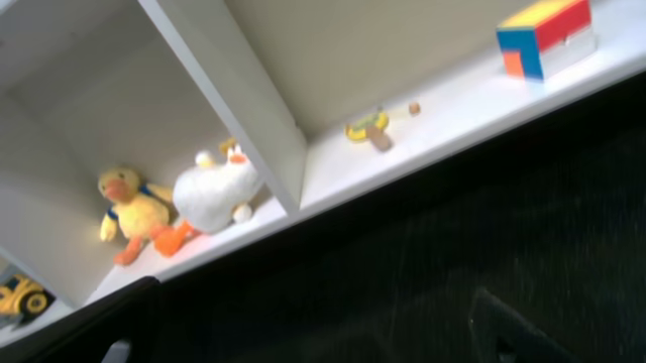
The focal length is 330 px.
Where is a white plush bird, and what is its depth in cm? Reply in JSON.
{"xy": [215, 192], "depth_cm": 34.7}
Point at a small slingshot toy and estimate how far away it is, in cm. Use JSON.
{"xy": [368, 127], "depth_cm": 38.2}
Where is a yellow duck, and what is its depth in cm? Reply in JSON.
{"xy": [128, 211], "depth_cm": 44.8}
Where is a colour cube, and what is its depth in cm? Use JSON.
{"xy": [543, 36], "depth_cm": 27.3}
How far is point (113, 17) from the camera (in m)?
0.39
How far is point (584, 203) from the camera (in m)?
0.28
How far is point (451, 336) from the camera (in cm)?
24.4
